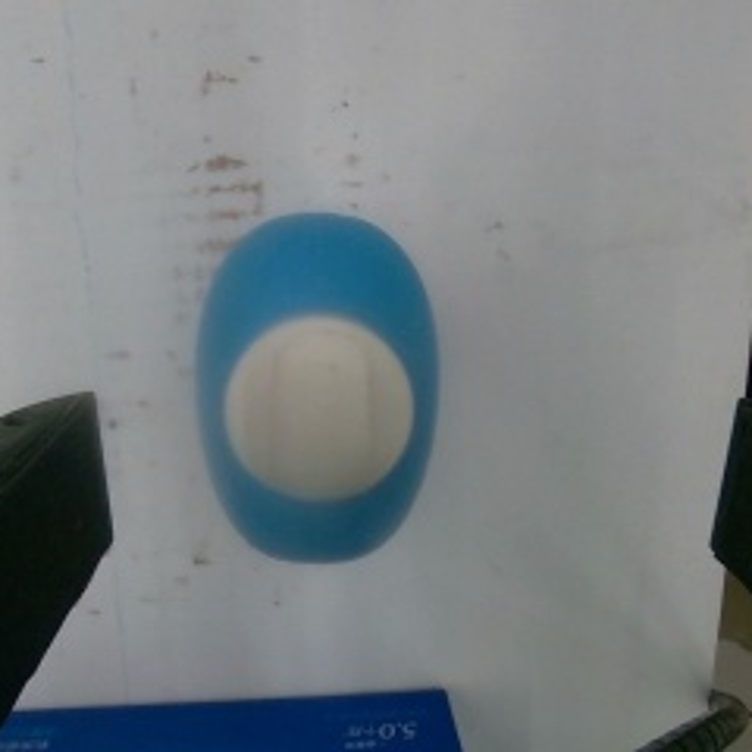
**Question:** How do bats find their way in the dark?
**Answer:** Most bats use echolocation, making calls and listening for the echoes.

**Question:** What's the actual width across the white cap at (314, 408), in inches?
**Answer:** about 1.2 inches

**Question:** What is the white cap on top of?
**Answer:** A blue bottle

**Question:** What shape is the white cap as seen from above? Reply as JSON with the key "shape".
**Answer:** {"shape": "round"}

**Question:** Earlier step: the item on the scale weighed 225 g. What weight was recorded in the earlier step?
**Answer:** 225 g

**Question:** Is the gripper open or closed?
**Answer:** Open

